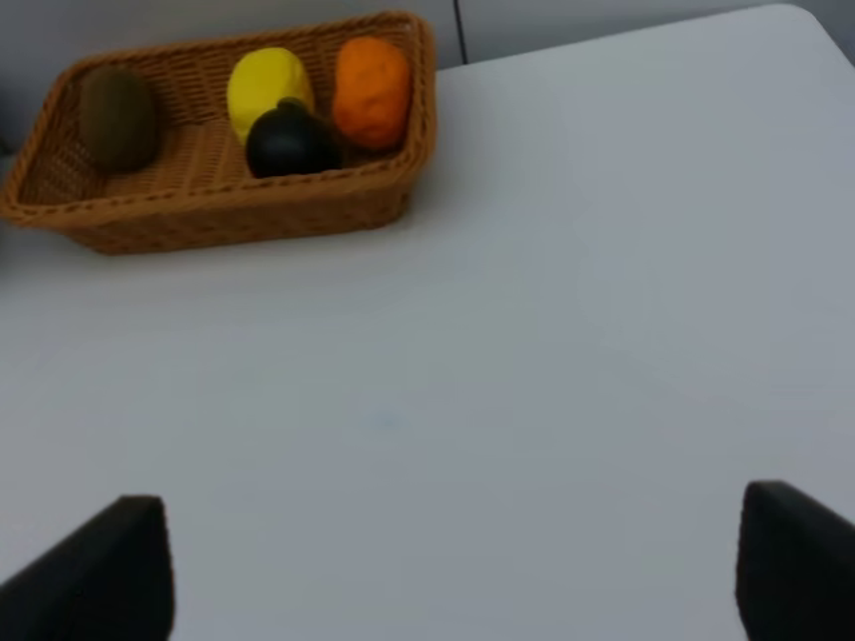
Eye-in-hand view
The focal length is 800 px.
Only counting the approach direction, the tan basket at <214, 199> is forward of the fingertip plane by 40.9 centimetres.
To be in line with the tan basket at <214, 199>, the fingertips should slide 13.7 centimetres left.
